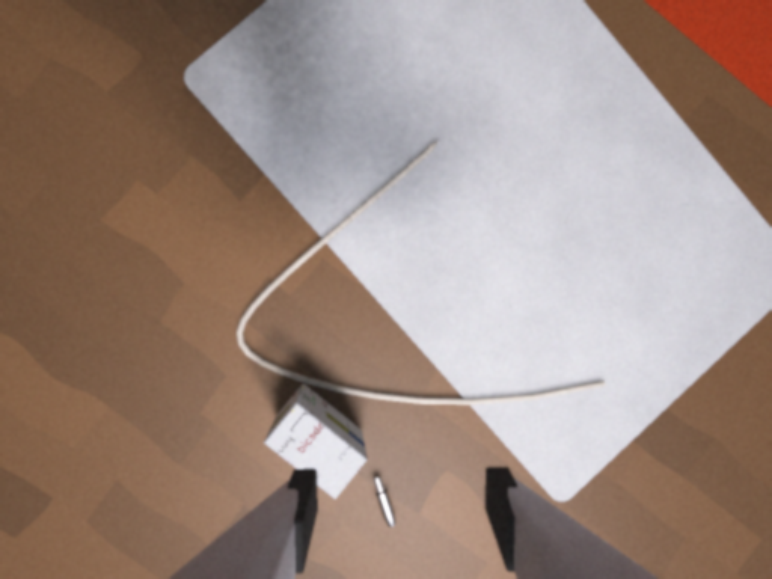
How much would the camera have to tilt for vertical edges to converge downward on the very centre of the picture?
About 5 deg.
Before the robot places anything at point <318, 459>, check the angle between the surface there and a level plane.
About 0 deg.
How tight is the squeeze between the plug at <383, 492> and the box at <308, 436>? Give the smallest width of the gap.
About 2.5 cm.
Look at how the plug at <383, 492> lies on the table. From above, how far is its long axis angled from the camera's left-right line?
About 72 deg.
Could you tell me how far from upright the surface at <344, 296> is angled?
About 90 deg.
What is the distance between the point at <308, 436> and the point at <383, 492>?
About 9.3 cm.
